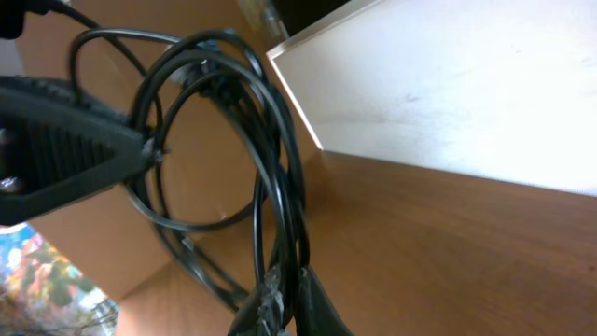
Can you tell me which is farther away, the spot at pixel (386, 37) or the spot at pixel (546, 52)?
spot at pixel (386, 37)

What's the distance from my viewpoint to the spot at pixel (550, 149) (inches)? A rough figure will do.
17

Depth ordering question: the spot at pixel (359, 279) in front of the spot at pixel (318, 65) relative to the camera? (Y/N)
Y.

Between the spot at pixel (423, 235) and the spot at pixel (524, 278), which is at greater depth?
spot at pixel (423, 235)

